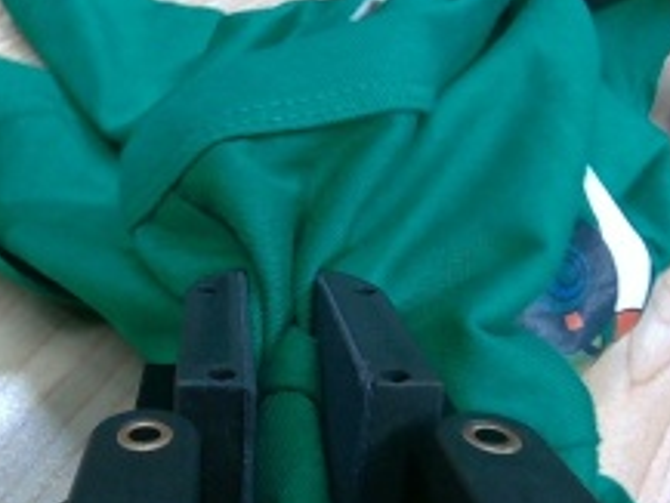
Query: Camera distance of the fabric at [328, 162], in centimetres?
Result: 11.3 cm
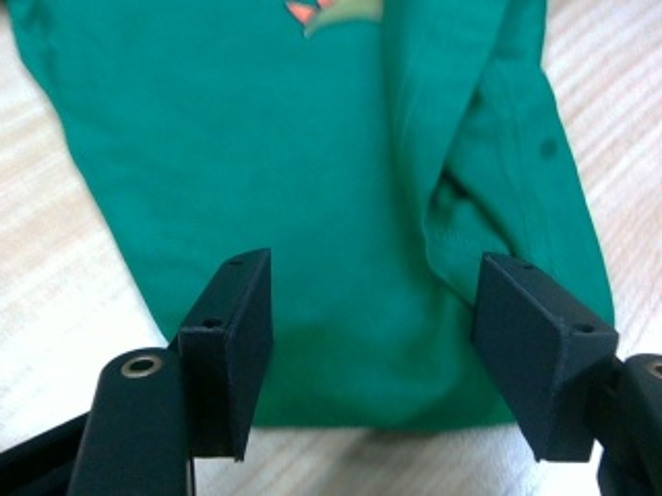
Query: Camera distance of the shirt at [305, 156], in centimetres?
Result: 14.5 cm
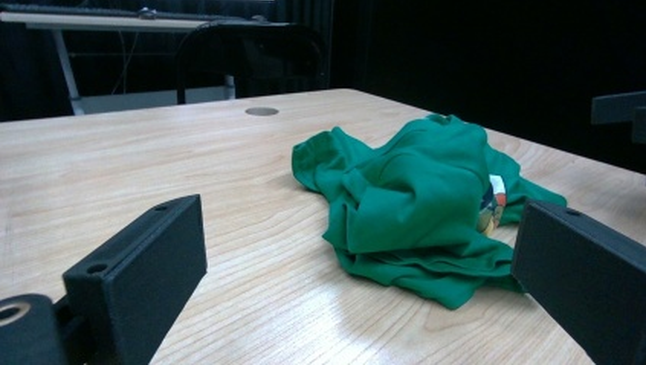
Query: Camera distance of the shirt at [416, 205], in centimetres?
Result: 15.9 cm
